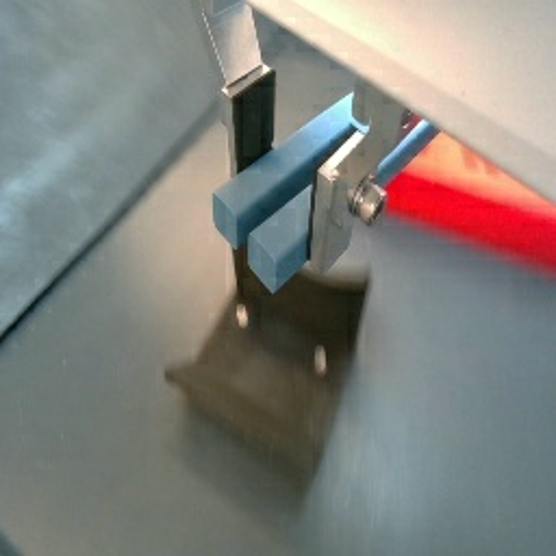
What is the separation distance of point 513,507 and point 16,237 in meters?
0.453

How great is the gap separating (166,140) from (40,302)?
208mm

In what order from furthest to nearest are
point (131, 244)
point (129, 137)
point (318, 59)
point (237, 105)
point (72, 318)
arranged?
1. point (318, 59)
2. point (129, 137)
3. point (131, 244)
4. point (72, 318)
5. point (237, 105)

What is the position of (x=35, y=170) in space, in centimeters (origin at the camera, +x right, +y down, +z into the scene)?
(-24.3, -8.3, 34.6)

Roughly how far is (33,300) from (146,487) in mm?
191

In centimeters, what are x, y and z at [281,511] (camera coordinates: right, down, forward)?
(0.7, 12.3, 23.6)

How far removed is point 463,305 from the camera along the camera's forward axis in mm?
318

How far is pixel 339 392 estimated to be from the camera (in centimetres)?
27.2

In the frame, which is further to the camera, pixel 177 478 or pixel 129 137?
pixel 129 137

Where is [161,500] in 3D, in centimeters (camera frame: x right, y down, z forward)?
(-7.9, 12.0, 24.2)

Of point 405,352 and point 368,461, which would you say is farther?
point 405,352

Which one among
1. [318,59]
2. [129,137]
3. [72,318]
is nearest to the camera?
[72,318]

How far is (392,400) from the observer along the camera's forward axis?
0.900 ft

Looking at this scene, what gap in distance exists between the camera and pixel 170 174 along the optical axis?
43.0 cm

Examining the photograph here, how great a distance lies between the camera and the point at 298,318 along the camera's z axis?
0.305 metres

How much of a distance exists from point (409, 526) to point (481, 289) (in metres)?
0.188

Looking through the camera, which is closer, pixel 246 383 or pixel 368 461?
pixel 368 461

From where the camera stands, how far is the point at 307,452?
231 mm

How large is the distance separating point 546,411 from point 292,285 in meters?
0.214

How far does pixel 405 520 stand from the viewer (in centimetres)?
23.1

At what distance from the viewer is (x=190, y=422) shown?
270 mm

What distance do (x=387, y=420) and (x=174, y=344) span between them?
18.8cm

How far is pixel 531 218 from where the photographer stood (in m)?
0.312
